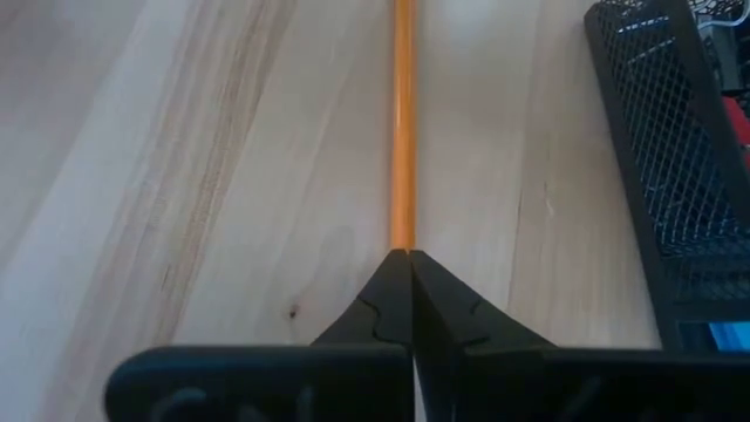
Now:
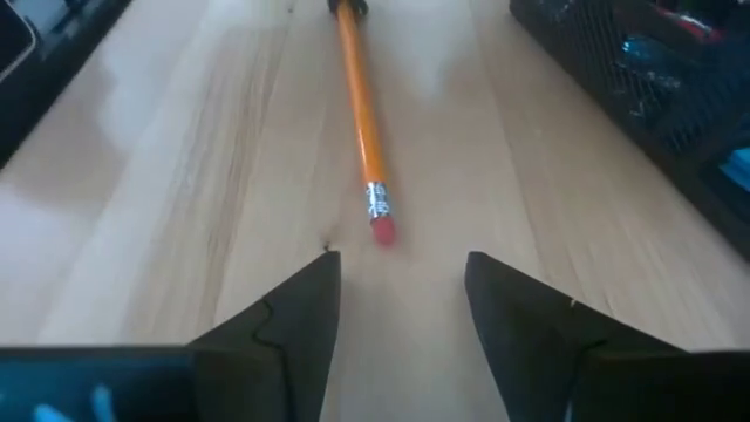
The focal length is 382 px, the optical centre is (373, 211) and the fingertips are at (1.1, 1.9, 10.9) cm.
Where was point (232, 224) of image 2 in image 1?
[194, 261]
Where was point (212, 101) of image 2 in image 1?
[194, 63]
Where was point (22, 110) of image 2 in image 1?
out of view
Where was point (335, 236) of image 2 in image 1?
[304, 300]
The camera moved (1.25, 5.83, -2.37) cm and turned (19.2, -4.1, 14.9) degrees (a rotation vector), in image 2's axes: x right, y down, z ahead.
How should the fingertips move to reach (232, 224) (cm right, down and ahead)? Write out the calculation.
In image 1: (194, 261)
Lens distortion: small
Corrected for the turn = (194, 261) rotated by (-19.2, 4.1, -14.9) degrees = (244, 445)
Disparity in y = 445 - 224 = 221 px
Pixels from centre = 445 - 211 = 234 px
Depth = (focal length × move down - pixels from centre × move ahead) / disparity = (382 × 5.83 - 234 × (-2.37)) / 221 = (2227.06 - (-554.58)) / 221 = 2781.64 / 221 = 12.6 cm
Right of the camera = (x - centre x) × depth / focal length = (232 - 373) × 12.6 / 382 = -4.7 cm
Down from the camera = (y - centre y) × depth / focal length = (224 - 211) × 12.6 / 382 = 0.4 cm
From the fingertips = (right, down, depth) - fingertips = (-4.7, 0.4, 12.6) - (1.1, 1.9, 10.9) = (-5.8, -1.5, 1.7) cm
Between the fingers? no
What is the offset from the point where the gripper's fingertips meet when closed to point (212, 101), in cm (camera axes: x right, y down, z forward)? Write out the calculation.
In image 1: (194, 63)
Lens distortion: small
Corrected for the turn = (194, 63) rotated by (-19.2, 4.1, -14.9) degrees = (221, 241)
Disparity in y = 241 - 101 = 140 px
Pixels from centre = 241 - 211 = 30 px
Depth = (focal length × move down - pixels from centre × move ahead) / disparity = (382 × 5.83 - 30 × (-2.37)) / 140 = (2227.06 - (-71.1)) / 140 = 2298.16 / 140 = 16.4 cm
Right of the camera = (x - centre x) × depth / focal length = (212 - 373) × 16.4 / 382 = -6.9 cm
Down from the camera = (y - centre y) × depth / focal length = (101 - 211) × 16.4 / 382 = -4.7 cm
From the fingertips = (right, down, depth) - fingertips = (-6.9, -4.7, 16.4) - (1.1, 1.9, 10.9) = (-8.0, -6.6, 5.5) cm
Between the fingers? no
